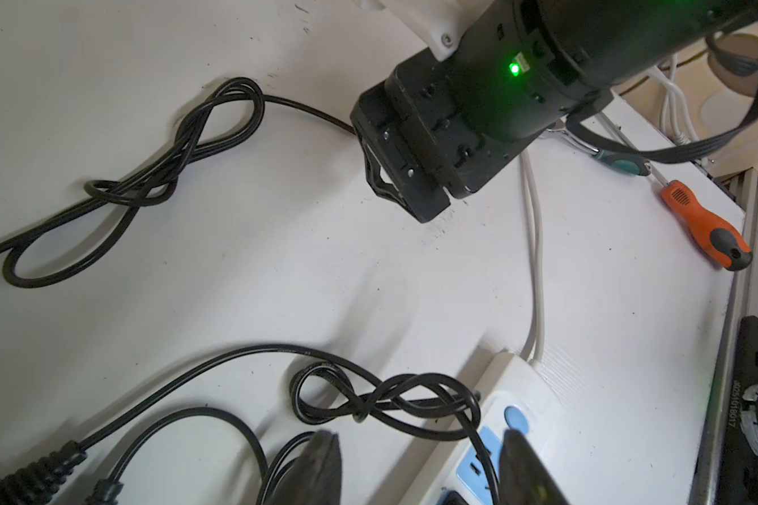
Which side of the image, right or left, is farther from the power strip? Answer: left
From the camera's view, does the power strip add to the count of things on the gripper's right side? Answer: yes
